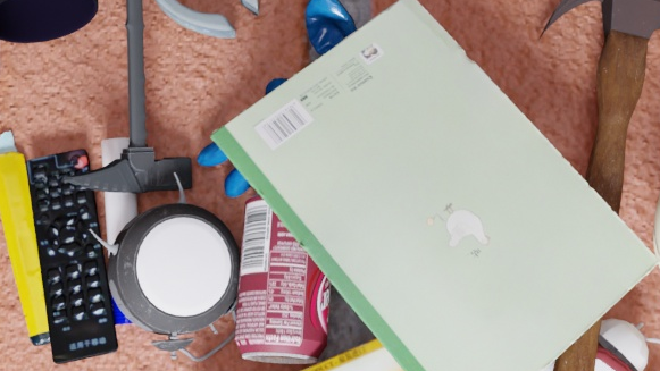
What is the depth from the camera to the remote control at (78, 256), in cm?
75.0
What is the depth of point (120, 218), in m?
0.74
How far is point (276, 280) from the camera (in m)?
0.69
